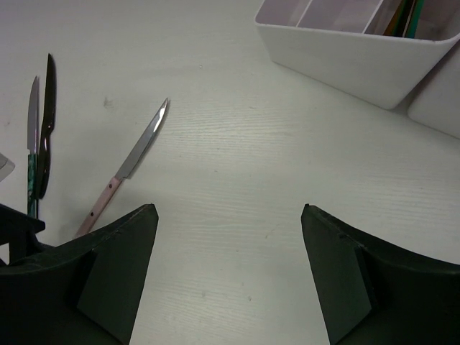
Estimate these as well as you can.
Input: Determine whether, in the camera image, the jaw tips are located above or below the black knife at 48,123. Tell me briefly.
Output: In the camera image, the jaw tips are below the black knife at 48,123.
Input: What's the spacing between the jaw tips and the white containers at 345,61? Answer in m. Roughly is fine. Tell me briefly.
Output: Distance is 0.16 m.
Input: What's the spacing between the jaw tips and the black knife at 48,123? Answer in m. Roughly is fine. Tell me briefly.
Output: Distance is 0.38 m.
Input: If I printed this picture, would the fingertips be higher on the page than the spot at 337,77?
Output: No.
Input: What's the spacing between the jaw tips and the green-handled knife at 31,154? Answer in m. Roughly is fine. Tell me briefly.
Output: Distance is 0.39 m.
